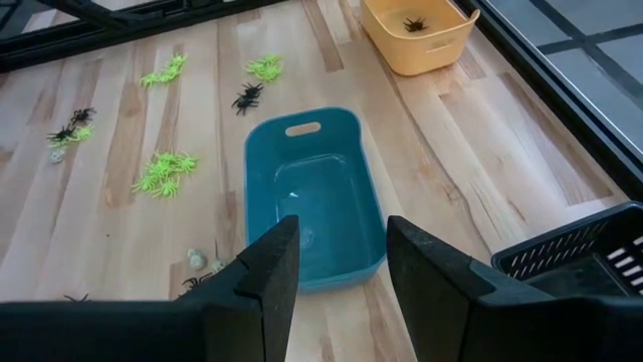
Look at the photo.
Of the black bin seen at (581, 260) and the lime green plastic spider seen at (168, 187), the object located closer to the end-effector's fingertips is the black bin.
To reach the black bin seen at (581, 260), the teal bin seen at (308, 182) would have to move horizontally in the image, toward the right.
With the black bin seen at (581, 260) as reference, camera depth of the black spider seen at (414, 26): farther.
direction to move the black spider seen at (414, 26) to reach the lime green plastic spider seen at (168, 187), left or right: left
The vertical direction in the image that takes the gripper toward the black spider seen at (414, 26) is up.
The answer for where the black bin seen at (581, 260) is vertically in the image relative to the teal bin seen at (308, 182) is down.
